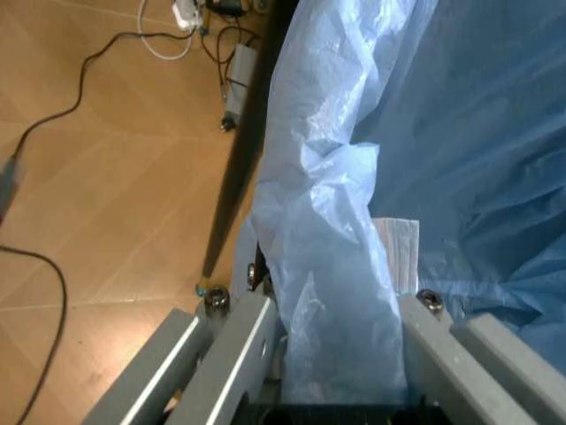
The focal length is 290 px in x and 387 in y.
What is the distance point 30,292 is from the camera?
0.678 meters

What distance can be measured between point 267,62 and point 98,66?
853 millimetres

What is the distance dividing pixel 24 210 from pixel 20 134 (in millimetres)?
179

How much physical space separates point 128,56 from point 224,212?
72.9 cm

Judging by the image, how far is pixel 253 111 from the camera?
1.267ft

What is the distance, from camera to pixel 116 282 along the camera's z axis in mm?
741

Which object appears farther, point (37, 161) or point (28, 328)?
point (37, 161)

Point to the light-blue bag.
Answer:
[332,266]

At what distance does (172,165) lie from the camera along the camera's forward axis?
89.4cm

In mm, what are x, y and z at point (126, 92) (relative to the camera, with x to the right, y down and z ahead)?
(-507, -296, 927)

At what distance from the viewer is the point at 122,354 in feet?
2.281

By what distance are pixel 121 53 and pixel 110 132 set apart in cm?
24.5

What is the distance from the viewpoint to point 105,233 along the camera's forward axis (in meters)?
0.772

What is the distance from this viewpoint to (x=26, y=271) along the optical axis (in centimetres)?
69.0

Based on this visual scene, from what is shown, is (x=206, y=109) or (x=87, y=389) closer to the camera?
(x=87, y=389)

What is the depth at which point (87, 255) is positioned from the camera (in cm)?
74.2

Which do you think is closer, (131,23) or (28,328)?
(28,328)

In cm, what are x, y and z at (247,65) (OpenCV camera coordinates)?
(-12.9, -41.4, 106.0)
